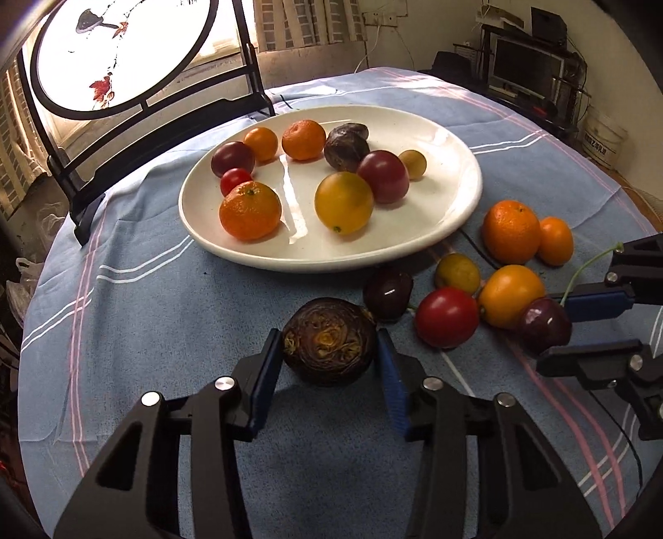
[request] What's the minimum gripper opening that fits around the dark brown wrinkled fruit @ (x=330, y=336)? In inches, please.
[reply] 1.6
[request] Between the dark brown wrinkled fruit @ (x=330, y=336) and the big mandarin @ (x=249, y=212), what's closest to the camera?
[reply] dark brown wrinkled fruit
